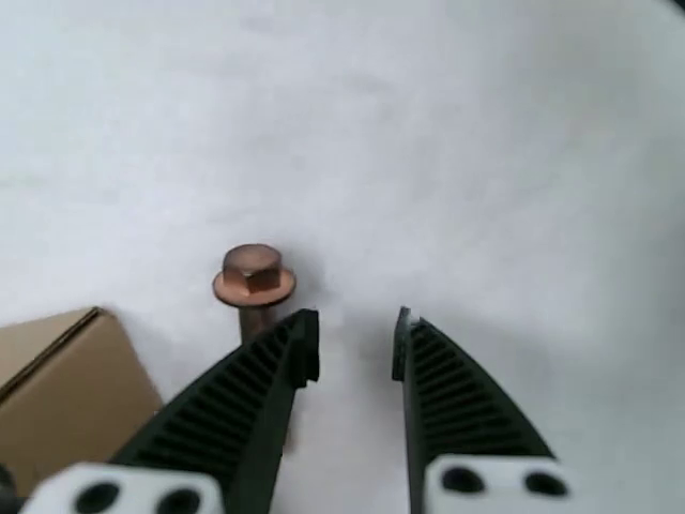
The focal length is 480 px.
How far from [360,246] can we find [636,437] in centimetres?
10.6

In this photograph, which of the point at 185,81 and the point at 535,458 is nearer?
the point at 535,458

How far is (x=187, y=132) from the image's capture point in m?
0.12

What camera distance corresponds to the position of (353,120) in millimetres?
119

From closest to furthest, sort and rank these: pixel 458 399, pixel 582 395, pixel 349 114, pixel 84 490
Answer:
pixel 84 490 → pixel 458 399 → pixel 349 114 → pixel 582 395

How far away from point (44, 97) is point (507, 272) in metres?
0.13

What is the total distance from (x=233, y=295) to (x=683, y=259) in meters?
0.12

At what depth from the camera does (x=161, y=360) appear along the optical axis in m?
0.15

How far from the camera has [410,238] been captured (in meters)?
0.13

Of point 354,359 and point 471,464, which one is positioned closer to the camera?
point 471,464

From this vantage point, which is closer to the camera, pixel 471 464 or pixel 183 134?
pixel 471 464

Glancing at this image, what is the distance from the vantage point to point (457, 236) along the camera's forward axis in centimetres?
12.9

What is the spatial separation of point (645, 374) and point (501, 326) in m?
0.04

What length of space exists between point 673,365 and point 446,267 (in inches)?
2.87

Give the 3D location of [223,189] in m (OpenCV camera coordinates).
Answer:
(-0.032, -0.018, 0.129)

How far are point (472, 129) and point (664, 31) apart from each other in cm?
4.5

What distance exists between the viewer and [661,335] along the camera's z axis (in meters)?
0.14

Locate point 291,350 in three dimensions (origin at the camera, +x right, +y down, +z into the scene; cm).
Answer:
(-1.3, 2.3, 11.9)

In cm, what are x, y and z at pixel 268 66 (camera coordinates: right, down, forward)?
(-1.8, -4.6, 11.6)

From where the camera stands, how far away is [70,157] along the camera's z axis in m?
0.13

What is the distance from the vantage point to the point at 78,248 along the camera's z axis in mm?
141

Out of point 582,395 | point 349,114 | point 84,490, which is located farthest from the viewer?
point 582,395

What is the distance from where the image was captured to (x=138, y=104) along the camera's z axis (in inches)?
4.81
